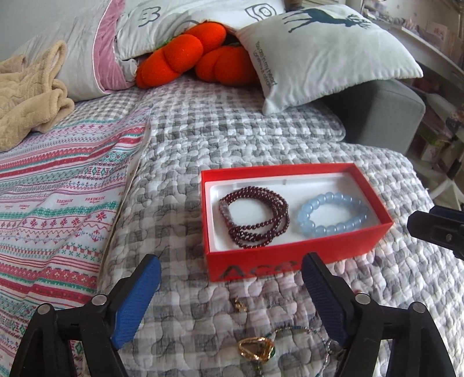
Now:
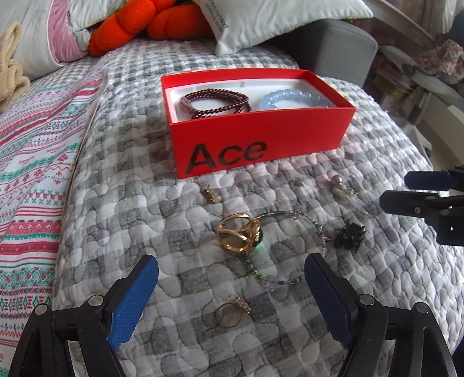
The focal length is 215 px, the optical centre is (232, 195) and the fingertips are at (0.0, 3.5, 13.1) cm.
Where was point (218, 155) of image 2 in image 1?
[250, 270]
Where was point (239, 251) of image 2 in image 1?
[253, 358]
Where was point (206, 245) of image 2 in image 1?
[226, 350]
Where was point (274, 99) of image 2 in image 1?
[314, 207]
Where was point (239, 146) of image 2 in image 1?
[270, 265]
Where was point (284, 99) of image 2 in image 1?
[325, 203]
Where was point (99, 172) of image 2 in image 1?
[136, 255]
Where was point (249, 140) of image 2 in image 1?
[281, 260]
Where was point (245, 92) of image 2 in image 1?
[286, 194]
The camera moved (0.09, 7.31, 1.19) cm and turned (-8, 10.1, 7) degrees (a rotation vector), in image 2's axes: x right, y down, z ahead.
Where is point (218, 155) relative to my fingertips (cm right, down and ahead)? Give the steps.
Match in image 1: (250, 270)
Lens distortion: small
Corrected for the turn = (250, 270) rotated by (8, -10.1, -7) degrees = (219, 237)
Parallax in y = 237 - 155 = 82 px
Pixels from centre = 237 - 195 = 42 px
Depth = (focal length * move down - pixels from centre * move ahead) / parallax = (215 * 7.31 - 42 * 1.19) / 82 = (1571.65 - 49.98) / 82 = 1521.67 / 82 = 18.6 cm
Right of the camera = (x - centre x) * depth / focal length = (218 - 232) * 18.6 / 215 = -1.2 cm
Down from the camera = (y - centre y) * depth / focal length = (155 - 195) * 18.6 / 215 = -3.5 cm
From the fingertips = (right, down, depth) - fingertips = (-1.2, -3.5, 18.6) - (0.0, 3.5, 13.1) = (-1.2, -7.0, 5.5) cm
Between the fingers? no
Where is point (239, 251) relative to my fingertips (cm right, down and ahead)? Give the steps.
Match in image 1: (253, 358)
Lens distortion: too large to triangulate
Depth by eye ≈ 14.0 cm
Right of the camera ≈ 0.4 cm
Down from the camera ≈ 3.8 cm
From the fingertips = (right, down, depth) - fingertips = (0.4, 3.8, 14.0) - (0.0, 3.5, 13.1) = (0.4, 0.3, 0.9) cm
Between the fingers? maybe
